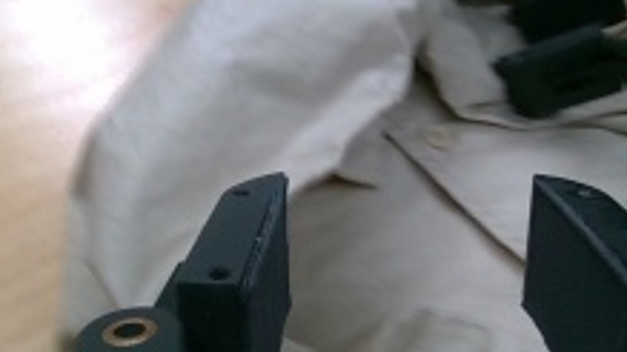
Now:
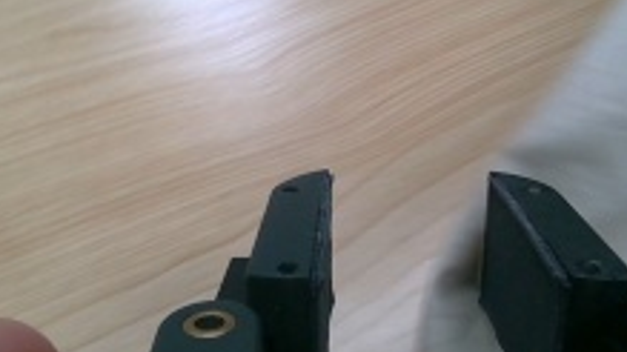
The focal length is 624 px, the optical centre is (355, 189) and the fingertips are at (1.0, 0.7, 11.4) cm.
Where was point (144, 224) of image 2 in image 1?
[15, 238]
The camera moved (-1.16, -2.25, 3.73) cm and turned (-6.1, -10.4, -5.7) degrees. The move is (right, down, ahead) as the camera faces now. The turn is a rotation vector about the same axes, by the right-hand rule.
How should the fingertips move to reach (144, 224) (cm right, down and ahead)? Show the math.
Same point in image 1: (15, 238)
Lens distortion: small
Without the rotation = (15, 238) rotated by (6.1, 10.4, 5.7) degrees = (150, 144)
Shift in y = 144 - 224 = -80 px
Pixels from centre = 144 - 189 = -45 px
Depth = (focal length × move down - pixels from centre × move ahead) / shift = (624 × (-2.25) - (-45) × 3.73) / (-80) = (-1404 - (-167.85)) / (-80) = -1236.15 / (-80) = 15.5 cm
Right of the camera = (x - centre x) × depth / focal length = (144 - 355) × 15.5 / 624 = -5.2 cm
Down from the camera = (y - centre y) × depth / focal length = (224 - 189) × 15.5 / 624 = 0.9 cm
From the fingertips = (right, down, depth) - fingertips = (-5.2, 0.9, 15.5) - (1.0, 0.7, 11.4) = (-6.2, 0.2, 4.1) cm
Between the fingers? no
